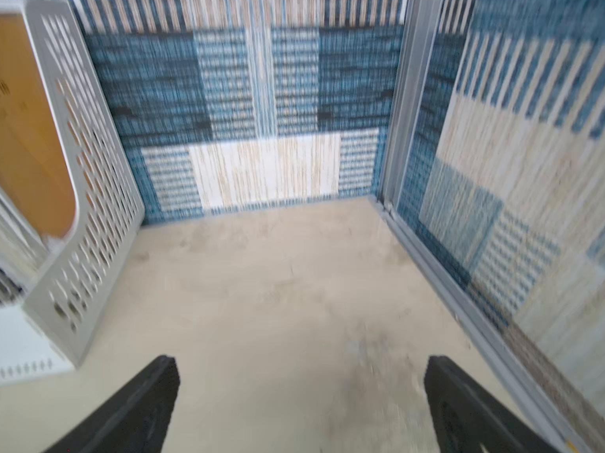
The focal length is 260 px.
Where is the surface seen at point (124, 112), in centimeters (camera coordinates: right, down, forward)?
(-25.4, -15.2, 37.6)

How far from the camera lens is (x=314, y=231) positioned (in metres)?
0.423

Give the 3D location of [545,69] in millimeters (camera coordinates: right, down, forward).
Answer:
(223, -135, 241)

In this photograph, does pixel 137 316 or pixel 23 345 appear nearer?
pixel 23 345

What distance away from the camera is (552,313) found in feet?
0.873

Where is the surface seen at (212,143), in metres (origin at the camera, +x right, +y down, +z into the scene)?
(-0.143, -0.124, 0.421)

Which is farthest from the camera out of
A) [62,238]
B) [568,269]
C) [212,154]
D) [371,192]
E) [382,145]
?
[371,192]

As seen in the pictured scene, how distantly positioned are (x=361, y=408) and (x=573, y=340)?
20.9 cm

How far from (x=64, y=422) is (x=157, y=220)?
0.981ft

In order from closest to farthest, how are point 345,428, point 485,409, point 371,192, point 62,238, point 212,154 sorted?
point 485,409 < point 345,428 < point 62,238 < point 212,154 < point 371,192

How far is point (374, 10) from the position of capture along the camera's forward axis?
0.370 metres

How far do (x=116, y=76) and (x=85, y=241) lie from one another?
21.2 cm

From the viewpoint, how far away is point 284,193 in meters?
0.491

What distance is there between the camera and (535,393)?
0.278m

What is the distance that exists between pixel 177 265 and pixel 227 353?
154mm

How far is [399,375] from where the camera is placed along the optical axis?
0.846 feet

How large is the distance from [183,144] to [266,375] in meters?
0.335

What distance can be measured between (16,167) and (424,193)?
51.3cm

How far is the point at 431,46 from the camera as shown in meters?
0.375

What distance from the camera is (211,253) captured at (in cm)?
38.7

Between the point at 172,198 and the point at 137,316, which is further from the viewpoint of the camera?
the point at 172,198

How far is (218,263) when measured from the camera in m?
0.373

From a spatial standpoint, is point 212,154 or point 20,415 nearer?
point 20,415
